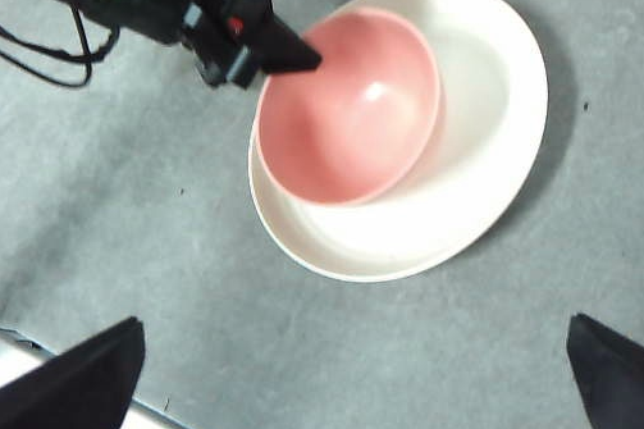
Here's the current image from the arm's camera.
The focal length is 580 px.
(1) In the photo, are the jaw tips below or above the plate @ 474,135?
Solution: Below
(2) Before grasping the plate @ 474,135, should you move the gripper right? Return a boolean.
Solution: True
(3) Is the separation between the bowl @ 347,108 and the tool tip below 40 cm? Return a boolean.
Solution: True
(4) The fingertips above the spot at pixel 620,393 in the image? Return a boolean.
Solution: True
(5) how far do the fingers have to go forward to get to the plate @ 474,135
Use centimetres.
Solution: 23.3 cm
